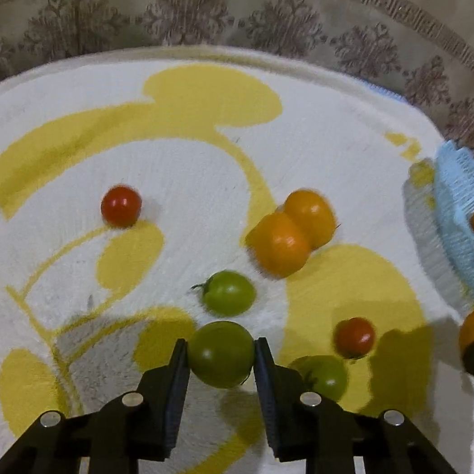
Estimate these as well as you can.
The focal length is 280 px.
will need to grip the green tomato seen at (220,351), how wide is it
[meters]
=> 0.028 m
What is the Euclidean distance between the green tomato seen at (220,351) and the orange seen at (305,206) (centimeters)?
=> Looks like 11.9 cm.
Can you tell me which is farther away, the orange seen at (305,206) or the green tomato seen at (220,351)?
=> The orange, it's more distant.
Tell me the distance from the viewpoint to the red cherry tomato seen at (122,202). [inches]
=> Estimated at 6.7 in.
